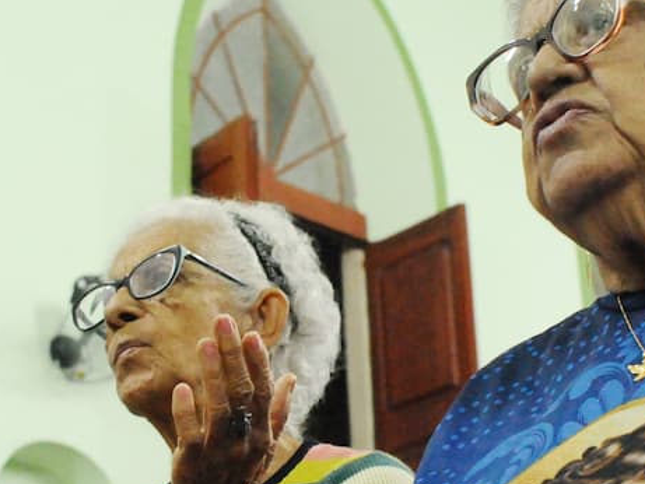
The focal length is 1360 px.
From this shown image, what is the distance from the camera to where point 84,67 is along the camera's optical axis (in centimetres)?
582

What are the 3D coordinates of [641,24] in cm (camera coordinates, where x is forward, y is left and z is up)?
(138, -31, 21)

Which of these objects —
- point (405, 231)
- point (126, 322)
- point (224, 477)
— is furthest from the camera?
point (405, 231)

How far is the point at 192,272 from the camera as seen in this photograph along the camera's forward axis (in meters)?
1.81

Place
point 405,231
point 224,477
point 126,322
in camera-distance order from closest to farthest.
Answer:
1. point 224,477
2. point 126,322
3. point 405,231

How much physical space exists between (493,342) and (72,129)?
2485mm

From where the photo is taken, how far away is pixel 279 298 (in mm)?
1869

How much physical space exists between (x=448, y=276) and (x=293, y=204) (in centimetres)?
90

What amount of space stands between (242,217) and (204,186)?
15.3 ft

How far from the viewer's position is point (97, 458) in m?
5.21

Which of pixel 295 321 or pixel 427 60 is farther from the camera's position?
pixel 427 60

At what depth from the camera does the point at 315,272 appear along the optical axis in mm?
2000

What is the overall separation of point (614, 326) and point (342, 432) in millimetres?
6118

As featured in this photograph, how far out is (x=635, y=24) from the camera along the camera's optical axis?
1376 millimetres

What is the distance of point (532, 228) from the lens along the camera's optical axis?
24.6 feet

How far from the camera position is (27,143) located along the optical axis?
18.3 feet

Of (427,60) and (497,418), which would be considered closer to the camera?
(497,418)

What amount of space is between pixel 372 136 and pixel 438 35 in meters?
0.67

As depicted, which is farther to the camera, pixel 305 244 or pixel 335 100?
pixel 335 100

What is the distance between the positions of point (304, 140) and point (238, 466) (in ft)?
20.6

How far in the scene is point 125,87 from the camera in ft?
19.5

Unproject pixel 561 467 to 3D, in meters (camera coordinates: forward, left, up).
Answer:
(1.11, -0.20, -0.19)

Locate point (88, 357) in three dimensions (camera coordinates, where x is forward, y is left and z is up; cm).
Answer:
(531, 92, -45)
